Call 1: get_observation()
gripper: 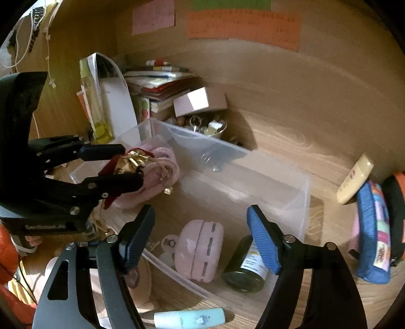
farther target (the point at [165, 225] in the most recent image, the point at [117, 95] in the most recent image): The point at [117, 95] in the most recent image
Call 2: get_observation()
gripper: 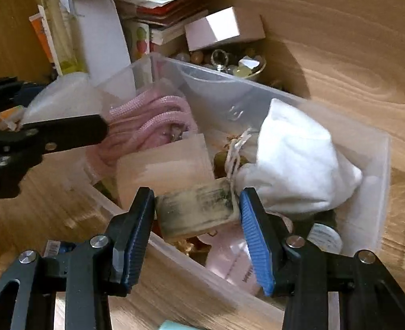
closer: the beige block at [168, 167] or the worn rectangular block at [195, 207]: The worn rectangular block
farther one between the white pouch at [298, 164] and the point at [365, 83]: The point at [365, 83]
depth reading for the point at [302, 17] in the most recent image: 0.233 m
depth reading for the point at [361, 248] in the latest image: 0.121 m
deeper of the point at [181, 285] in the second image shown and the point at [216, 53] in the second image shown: The point at [216, 53] in the second image shown
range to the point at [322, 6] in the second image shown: 0.210 m
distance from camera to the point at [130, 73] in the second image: 0.234 m
